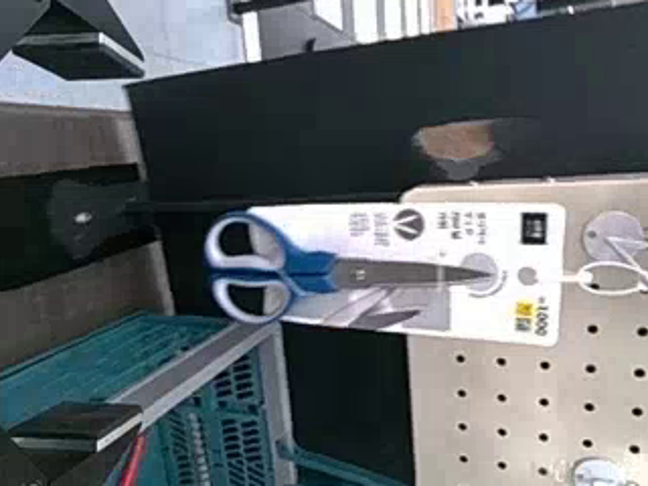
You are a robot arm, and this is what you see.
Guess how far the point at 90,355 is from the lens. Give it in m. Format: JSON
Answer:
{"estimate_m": 0.350}
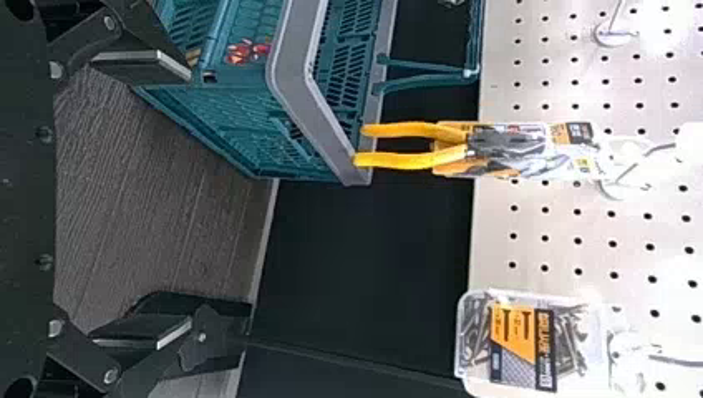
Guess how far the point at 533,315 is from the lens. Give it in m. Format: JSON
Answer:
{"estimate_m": 0.254}
